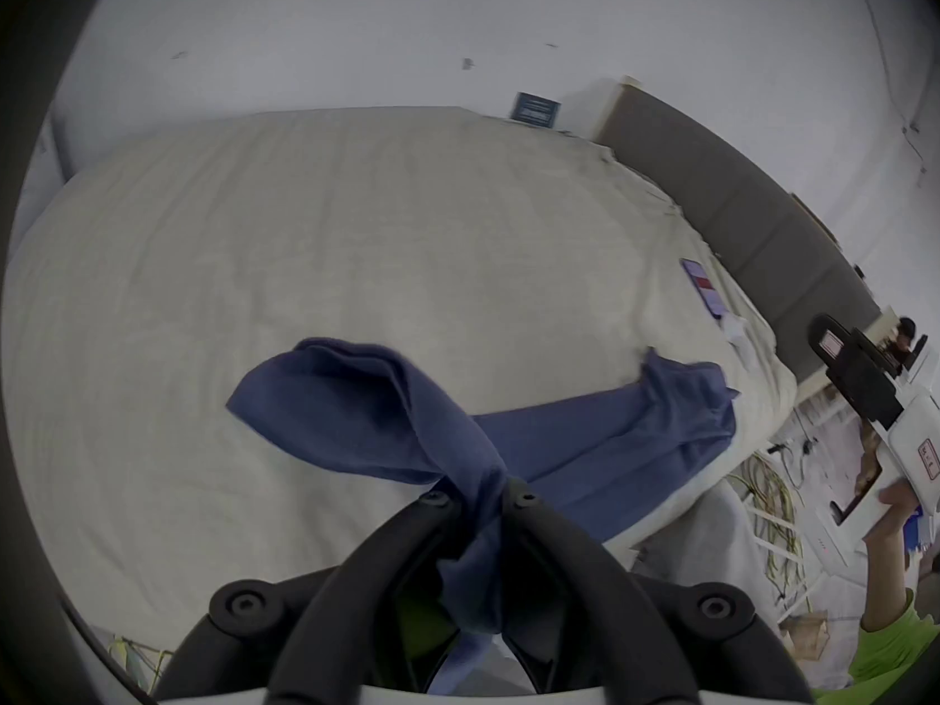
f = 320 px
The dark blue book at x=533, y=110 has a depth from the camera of 988 mm.
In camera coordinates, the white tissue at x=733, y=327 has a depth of 524 mm.
